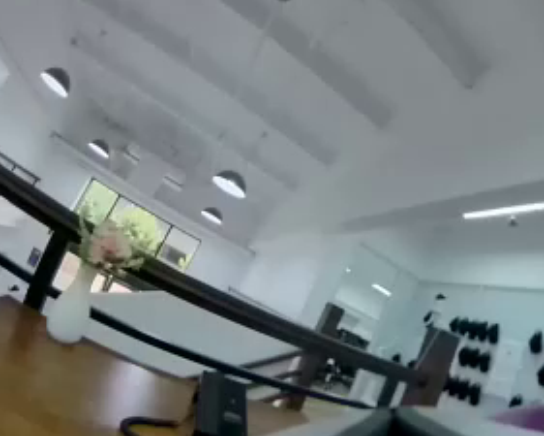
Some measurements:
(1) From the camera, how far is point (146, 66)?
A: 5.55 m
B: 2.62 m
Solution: A
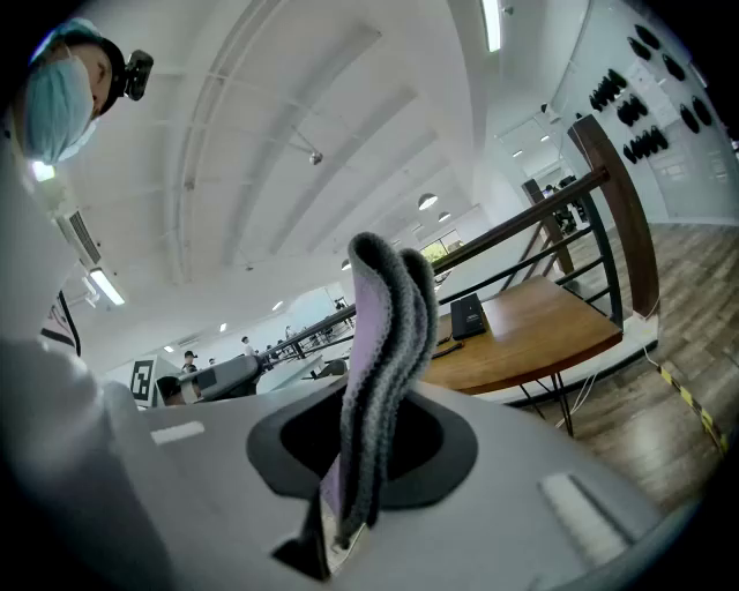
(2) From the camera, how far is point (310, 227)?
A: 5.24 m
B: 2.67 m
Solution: A
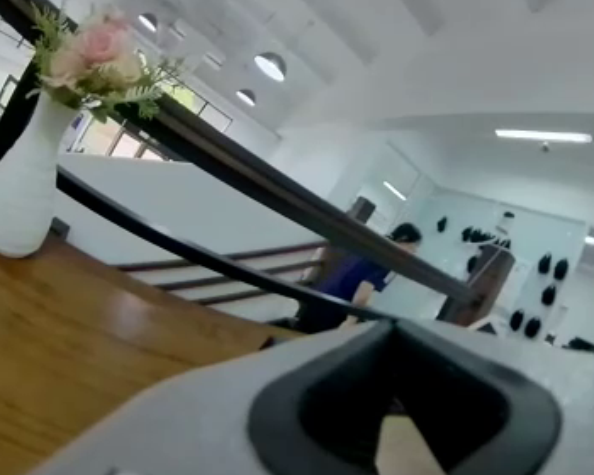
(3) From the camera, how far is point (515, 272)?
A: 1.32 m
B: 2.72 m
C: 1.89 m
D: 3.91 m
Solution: B
